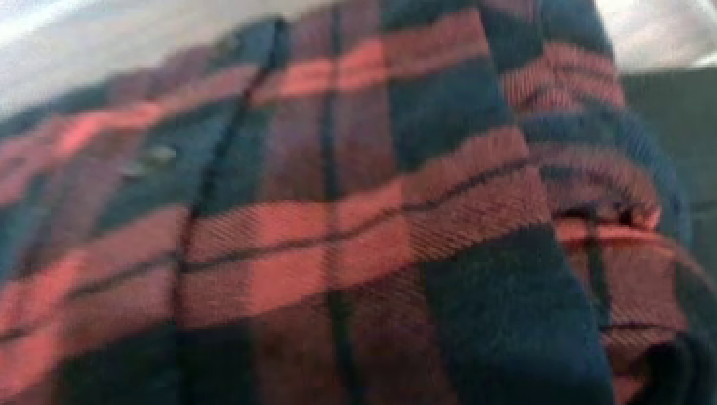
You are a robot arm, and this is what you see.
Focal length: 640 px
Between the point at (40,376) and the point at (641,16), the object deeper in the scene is the point at (641,16).
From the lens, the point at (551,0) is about 0.166m away.
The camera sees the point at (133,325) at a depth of 0.112m.
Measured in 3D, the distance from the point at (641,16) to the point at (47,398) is 0.257m.
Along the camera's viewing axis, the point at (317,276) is 0.111m out.
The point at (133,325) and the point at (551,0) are 0.128m apart.
